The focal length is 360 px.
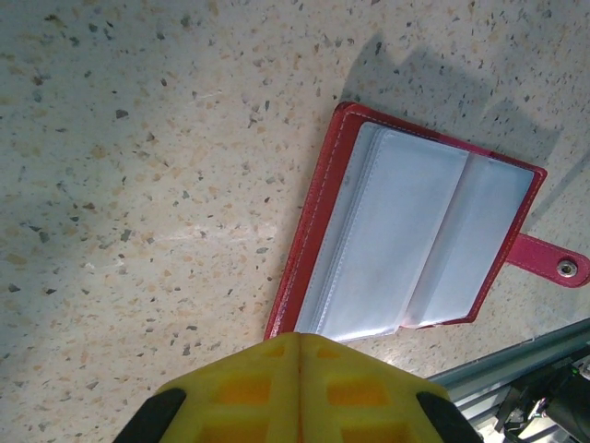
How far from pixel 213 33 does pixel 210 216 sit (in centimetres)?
5.4

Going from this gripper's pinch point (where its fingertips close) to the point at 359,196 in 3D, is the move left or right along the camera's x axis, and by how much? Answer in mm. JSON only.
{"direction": "right", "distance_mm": 22}

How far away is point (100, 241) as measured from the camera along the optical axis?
0.103 meters

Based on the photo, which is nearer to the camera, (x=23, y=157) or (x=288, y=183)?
(x=23, y=157)

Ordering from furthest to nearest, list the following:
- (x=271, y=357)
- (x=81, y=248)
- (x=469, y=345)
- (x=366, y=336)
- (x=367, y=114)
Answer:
1. (x=469, y=345)
2. (x=366, y=336)
3. (x=367, y=114)
4. (x=81, y=248)
5. (x=271, y=357)

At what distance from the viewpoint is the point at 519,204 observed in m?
0.202

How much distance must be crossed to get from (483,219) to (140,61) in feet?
0.565

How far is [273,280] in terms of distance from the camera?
0.143 m

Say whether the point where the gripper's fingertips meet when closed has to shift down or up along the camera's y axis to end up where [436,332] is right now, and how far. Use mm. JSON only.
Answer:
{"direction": "down", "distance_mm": 38}

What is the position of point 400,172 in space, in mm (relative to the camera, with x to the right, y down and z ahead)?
(40, -19, 137)

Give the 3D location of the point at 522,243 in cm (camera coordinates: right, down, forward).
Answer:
(14.5, 1.4, 22.7)

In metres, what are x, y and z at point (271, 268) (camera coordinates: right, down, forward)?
(-0.009, 0.018, 0.140)

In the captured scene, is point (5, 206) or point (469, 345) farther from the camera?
point (469, 345)

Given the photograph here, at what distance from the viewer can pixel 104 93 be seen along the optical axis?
89mm

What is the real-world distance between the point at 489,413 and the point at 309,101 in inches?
15.78

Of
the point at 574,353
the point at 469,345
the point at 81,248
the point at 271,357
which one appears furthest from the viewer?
the point at 574,353

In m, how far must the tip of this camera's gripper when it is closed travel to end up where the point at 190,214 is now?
0.054

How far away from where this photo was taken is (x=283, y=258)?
141 mm

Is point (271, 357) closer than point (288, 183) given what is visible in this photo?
Yes

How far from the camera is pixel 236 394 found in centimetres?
7.2

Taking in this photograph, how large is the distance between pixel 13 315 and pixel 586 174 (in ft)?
1.081

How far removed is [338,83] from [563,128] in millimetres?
169

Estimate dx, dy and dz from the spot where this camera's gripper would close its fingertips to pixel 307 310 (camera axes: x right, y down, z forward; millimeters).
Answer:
(4, 2, 53)

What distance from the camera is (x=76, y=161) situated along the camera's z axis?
0.092 m

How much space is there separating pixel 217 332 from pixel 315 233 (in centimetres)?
5.4

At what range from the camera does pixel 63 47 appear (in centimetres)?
8.1

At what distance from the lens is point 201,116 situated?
0.339ft
